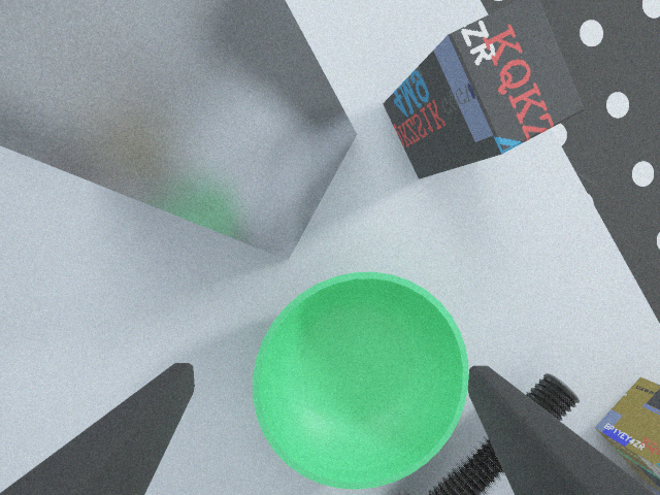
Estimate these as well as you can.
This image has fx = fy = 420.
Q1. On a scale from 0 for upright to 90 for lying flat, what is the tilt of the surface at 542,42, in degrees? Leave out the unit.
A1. 90

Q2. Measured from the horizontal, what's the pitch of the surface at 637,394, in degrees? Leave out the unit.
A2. 90

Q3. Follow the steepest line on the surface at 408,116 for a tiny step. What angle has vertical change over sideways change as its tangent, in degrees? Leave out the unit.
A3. 90

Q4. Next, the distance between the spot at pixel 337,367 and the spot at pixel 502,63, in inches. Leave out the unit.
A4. 6.0

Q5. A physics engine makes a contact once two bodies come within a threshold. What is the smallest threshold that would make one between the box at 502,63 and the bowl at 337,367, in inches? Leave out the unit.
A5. 2.0

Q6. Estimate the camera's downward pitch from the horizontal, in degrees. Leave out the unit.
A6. 81

